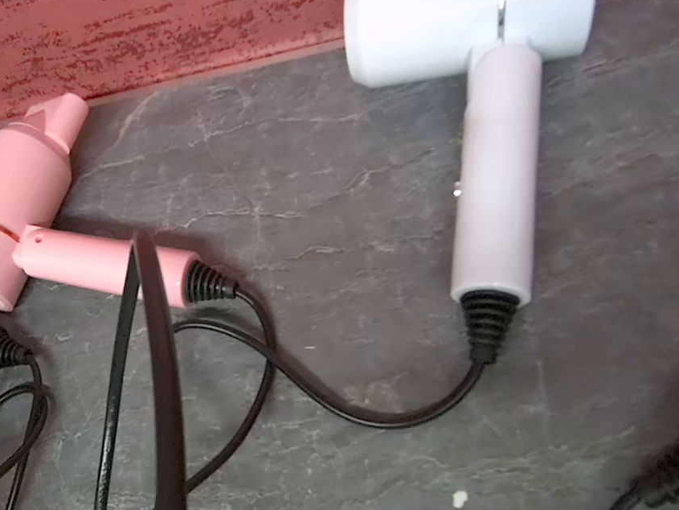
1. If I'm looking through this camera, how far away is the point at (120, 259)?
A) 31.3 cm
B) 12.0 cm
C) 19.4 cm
A
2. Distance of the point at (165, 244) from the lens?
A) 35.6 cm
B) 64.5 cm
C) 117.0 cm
A
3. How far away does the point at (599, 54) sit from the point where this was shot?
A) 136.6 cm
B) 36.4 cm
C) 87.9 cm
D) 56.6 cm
B
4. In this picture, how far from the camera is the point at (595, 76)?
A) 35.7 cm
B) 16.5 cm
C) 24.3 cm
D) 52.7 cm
A
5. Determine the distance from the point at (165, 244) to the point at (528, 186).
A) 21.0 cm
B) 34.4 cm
A
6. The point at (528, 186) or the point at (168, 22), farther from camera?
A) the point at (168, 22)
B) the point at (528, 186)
A
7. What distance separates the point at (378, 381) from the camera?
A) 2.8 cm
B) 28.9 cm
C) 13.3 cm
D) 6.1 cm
B
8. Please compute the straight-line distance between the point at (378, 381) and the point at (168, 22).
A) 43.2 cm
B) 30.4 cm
B
